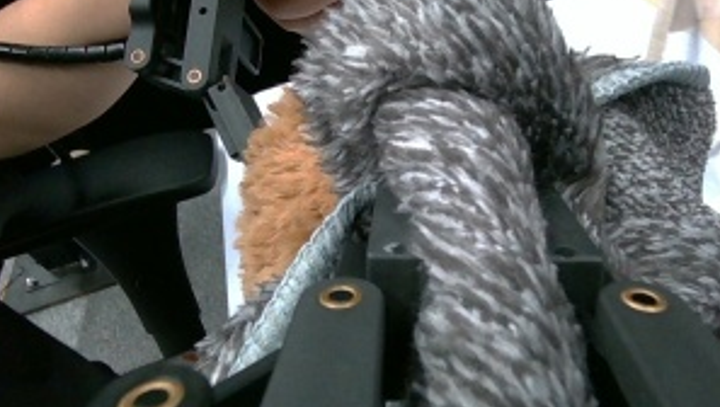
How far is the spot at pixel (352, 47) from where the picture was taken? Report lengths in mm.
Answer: approx. 90 millimeters
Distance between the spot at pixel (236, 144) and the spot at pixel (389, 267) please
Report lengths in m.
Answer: approx. 0.122 meters
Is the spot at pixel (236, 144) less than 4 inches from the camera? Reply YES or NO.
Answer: NO
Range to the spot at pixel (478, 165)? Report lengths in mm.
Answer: approx. 79 millimeters
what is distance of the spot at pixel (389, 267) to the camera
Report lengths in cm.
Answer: approx. 7.7 centimeters
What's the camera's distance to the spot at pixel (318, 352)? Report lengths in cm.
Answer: approx. 6.3 centimeters
